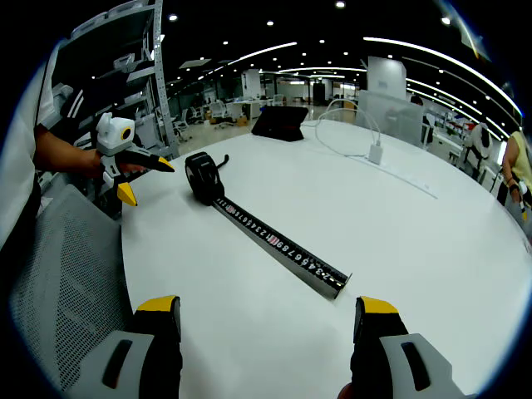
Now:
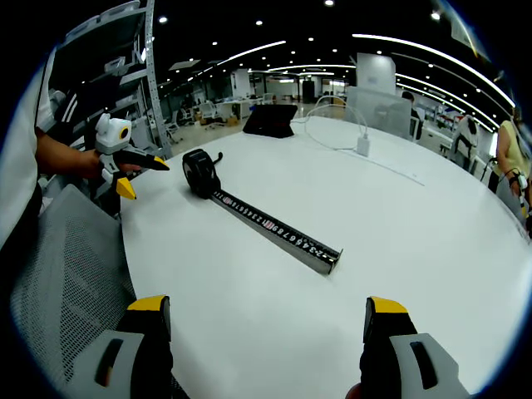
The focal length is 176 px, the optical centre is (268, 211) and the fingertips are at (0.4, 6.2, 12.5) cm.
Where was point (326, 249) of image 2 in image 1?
[333, 272]
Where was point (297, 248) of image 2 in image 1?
[302, 268]
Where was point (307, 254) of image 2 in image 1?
[313, 277]
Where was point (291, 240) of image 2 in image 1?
[296, 259]
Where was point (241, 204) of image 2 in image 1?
[245, 215]
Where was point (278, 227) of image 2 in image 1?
[283, 243]
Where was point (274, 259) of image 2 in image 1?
[276, 273]
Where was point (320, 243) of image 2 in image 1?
[327, 264]
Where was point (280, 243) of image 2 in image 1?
[285, 262]
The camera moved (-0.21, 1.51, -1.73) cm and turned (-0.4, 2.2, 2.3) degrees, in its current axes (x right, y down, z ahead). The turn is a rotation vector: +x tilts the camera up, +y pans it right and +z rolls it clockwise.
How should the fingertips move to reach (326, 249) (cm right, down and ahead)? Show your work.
In image 1: (333, 272)
Lens distortion: too large to triangulate
Depth by eye ≈ 18.9 cm
Right of the camera ≈ 6.5 cm
Down from the camera ≈ 4.3 cm
Offset = (right, down, depth) − fingertips = (6.5, 4.3, 18.9) − (0.4, 6.2, 12.5) = (6.1, -1.9, 6.4) cm
Is that point where the fingertips would close? no
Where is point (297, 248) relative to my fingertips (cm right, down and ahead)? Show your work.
In image 1: (302, 268)
Lens distortion: too large to triangulate
Depth by eye ≈ 20.0 cm
Right of the camera = (x − centre x) × depth ÷ focal length = (297 − 268) × 20.0 ÷ 176 = 3.3 cm
Down from the camera = (y − centre y) × depth ÷ focal length = (248 − 211) × 20.0 ÷ 176 = 4.2 cm
Offset = (right, down, depth) − fingertips = (3.3, 4.2, 20.0) − (0.4, 6.2, 12.5) = (2.9, -2.0, 7.5) cm
Is that point where the fingertips would close? no
